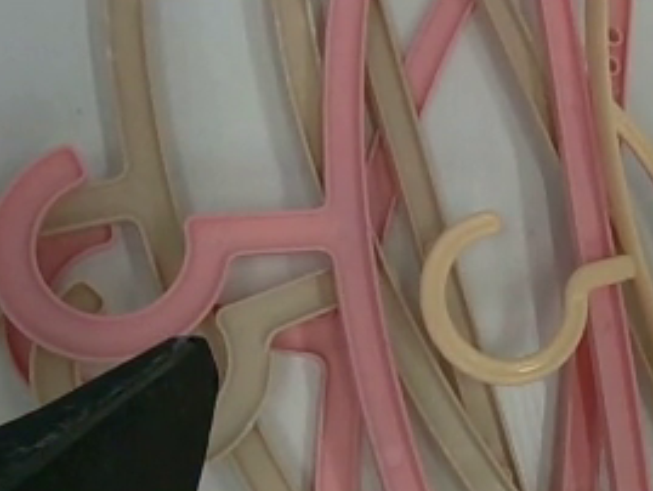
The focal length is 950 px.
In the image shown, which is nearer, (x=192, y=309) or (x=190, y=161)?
(x=192, y=309)

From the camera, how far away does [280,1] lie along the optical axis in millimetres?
379

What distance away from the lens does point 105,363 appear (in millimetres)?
337

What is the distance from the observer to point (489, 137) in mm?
398

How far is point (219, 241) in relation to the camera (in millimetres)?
347

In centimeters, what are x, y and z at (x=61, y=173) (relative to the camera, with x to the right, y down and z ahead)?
(-9.0, -2.5, 34.5)

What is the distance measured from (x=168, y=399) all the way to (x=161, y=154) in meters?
0.243

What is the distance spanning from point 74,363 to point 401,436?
11.5 centimetres

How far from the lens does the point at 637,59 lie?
41.7 cm

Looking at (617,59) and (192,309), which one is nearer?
(192,309)

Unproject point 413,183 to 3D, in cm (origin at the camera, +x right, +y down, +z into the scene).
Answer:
(3.5, -2.5, 37.8)

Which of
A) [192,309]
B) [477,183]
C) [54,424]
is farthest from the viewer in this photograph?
[477,183]

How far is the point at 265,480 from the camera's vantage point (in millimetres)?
346

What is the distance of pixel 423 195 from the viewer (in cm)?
37.7

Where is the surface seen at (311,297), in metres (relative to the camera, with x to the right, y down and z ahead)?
(-0.004, 0.019, 0.356)

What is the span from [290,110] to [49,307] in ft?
0.392

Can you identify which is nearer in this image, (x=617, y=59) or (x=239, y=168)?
(x=239, y=168)

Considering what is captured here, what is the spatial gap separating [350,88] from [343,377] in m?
0.111

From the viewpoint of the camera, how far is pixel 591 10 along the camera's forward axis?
0.404 metres

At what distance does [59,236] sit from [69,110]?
0.052 m

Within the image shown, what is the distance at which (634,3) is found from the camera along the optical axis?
42.2 cm

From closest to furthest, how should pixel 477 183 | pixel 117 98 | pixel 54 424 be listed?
pixel 54 424
pixel 117 98
pixel 477 183

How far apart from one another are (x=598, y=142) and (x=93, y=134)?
199mm
